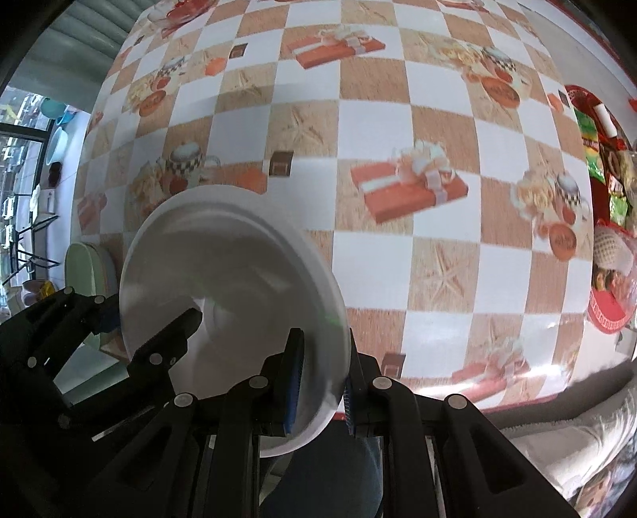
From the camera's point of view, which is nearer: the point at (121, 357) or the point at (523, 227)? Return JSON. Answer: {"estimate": "point at (523, 227)"}
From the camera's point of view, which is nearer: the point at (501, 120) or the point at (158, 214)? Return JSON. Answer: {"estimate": "point at (158, 214)"}
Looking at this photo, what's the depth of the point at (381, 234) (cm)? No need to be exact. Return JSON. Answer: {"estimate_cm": 20}
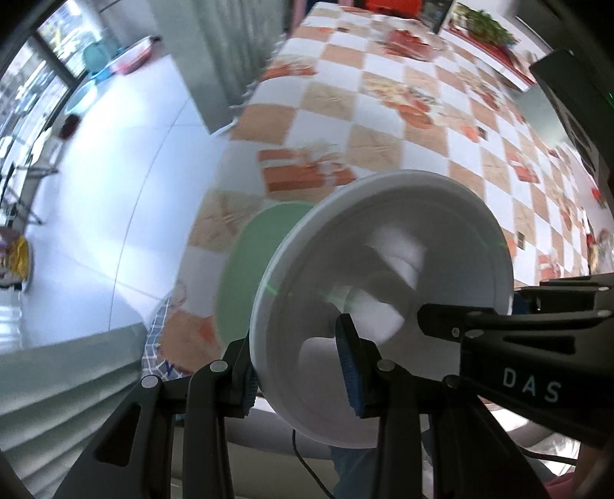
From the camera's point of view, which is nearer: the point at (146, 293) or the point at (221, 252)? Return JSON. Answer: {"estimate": "point at (221, 252)"}
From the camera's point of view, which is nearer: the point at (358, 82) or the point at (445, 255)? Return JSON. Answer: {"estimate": "point at (445, 255)"}
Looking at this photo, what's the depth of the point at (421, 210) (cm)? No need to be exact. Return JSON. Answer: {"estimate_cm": 10}
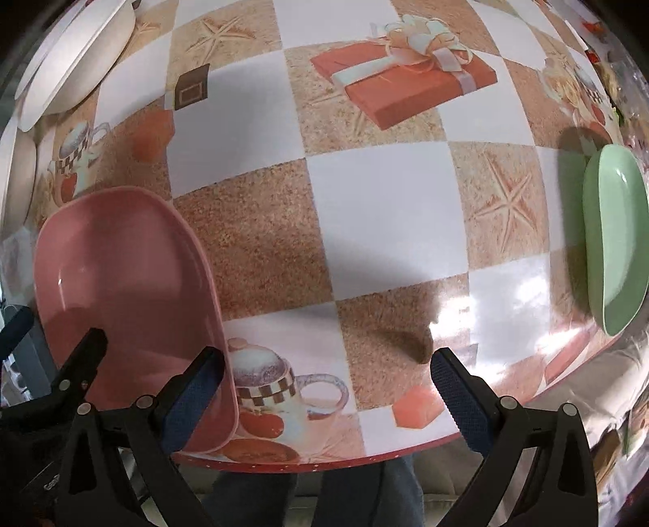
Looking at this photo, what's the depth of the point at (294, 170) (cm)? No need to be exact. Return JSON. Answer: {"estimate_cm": 11}
